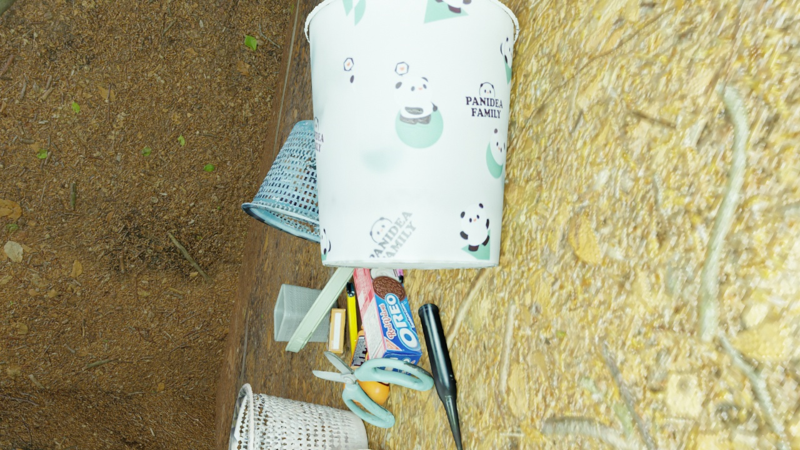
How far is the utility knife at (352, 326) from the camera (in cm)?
91.4
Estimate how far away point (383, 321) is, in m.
0.798
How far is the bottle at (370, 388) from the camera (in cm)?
85.5
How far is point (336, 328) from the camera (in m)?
1.035
